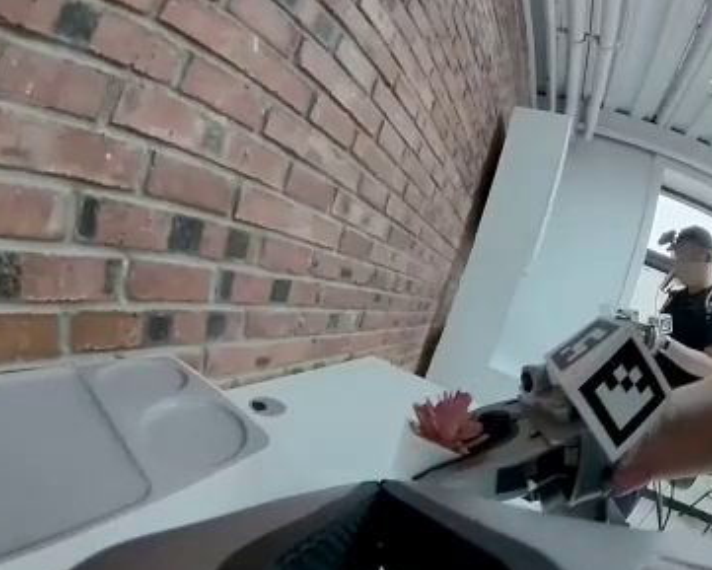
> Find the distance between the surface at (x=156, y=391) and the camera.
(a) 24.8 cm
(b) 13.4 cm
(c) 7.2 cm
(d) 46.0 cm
a
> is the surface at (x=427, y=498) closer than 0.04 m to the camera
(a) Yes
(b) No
b
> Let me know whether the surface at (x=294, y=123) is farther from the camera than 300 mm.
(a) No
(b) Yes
b
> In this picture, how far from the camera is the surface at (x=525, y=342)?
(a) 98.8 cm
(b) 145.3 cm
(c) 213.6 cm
c
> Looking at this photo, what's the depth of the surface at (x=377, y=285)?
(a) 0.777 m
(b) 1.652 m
a
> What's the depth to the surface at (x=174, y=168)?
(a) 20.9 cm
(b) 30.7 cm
b
